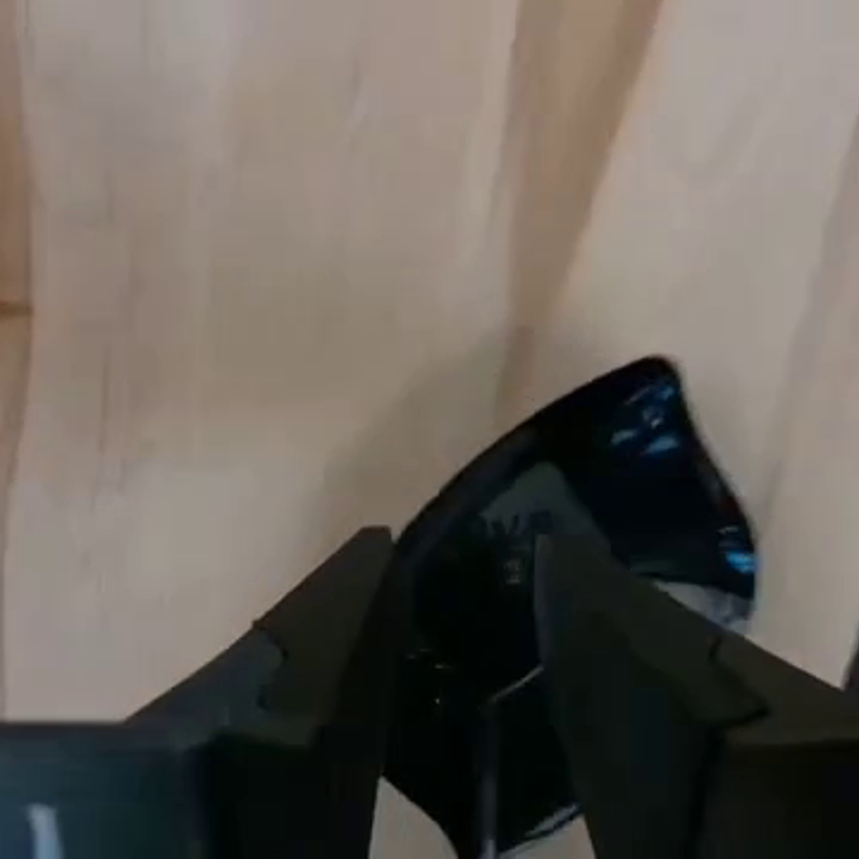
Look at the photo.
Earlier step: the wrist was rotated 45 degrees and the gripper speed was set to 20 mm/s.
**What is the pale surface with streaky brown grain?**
A wooden surface

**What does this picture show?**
A close-up of dark gripper fingers at a shiny black object with curved edges, over a pale wooden surface.

**gripper to the glossy black mini plate at pixel (635, 466): go left or go right?**
right

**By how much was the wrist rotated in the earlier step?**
45 degrees

